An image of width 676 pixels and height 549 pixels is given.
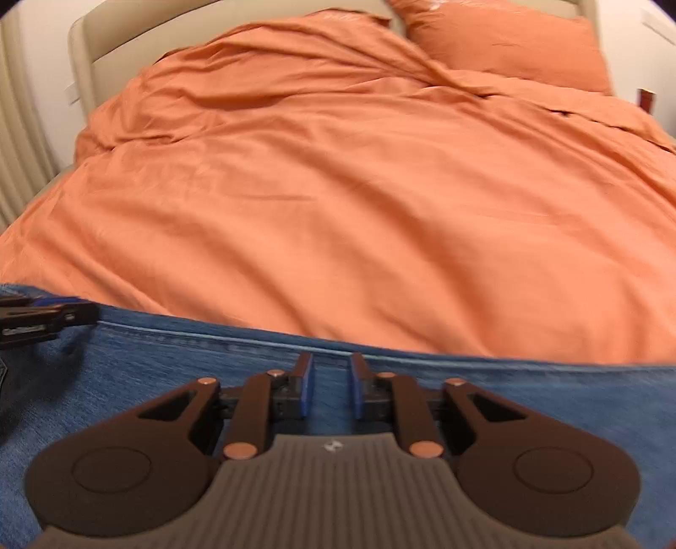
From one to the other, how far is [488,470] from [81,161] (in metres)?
1.056

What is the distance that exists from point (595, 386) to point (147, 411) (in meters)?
0.185

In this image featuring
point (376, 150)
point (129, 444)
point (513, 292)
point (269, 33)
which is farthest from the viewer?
point (269, 33)

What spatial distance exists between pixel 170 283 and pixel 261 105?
458 millimetres

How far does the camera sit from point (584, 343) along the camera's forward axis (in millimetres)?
144

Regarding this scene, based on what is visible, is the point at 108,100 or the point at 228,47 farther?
the point at 108,100

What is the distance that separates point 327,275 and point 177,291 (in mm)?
117

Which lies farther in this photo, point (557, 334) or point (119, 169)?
point (119, 169)

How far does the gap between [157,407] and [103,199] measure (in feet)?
1.507

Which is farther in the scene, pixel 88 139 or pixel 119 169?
pixel 88 139

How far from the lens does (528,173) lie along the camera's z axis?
0.274 meters

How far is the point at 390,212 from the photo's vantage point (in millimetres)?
246

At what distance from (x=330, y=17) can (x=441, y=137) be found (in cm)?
58.3

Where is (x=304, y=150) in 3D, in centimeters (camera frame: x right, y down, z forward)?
(-3.7, -16.1, 35.1)

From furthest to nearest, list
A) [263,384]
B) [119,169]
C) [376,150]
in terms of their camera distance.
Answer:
1. [119,169]
2. [376,150]
3. [263,384]

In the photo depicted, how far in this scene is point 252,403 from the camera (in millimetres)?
76

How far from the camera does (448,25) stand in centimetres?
54.7

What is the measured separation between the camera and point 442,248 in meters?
0.210

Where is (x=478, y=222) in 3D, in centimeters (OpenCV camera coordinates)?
(10.9, -4.7, 21.7)

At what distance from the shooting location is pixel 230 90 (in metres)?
0.523

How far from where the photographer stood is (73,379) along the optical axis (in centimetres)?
15.2

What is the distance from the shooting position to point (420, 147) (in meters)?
0.320

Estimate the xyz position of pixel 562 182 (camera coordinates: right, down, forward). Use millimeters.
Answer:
(246, -110, 260)
